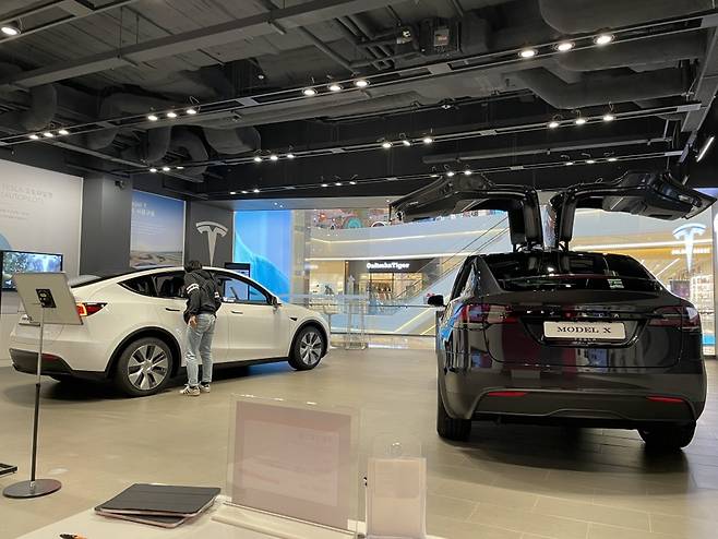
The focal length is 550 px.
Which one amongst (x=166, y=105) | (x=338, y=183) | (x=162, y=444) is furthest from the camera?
(x=338, y=183)

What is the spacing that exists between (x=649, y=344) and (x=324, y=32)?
4266 mm

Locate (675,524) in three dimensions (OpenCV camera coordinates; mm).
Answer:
(1448, 1164, 2523)

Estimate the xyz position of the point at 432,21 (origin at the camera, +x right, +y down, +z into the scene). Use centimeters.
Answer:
(72, -243, 540)

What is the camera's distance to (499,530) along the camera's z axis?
242 centimetres

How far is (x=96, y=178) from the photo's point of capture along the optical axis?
32.0 feet

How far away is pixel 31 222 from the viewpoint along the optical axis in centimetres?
884

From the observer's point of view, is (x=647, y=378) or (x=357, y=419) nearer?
(x=357, y=419)

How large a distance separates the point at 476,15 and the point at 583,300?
3618 mm

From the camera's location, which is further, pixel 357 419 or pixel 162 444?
pixel 162 444

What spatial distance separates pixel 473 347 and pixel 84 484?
7.38 ft

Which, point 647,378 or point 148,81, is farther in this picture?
point 148,81

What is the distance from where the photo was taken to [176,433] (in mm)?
4094

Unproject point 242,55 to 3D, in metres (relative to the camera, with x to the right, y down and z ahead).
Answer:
(-1.31, -2.42, 6.24)

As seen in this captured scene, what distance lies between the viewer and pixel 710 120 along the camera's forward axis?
313 inches

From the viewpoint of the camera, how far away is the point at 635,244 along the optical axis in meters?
13.8

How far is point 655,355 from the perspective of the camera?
9.73 ft

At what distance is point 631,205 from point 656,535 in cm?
312

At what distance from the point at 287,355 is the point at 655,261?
390 inches

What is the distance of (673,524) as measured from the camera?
2523 millimetres

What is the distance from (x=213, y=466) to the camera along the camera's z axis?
3.30 m

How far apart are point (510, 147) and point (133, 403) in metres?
6.42

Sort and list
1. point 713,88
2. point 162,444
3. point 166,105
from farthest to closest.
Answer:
point 166,105, point 713,88, point 162,444
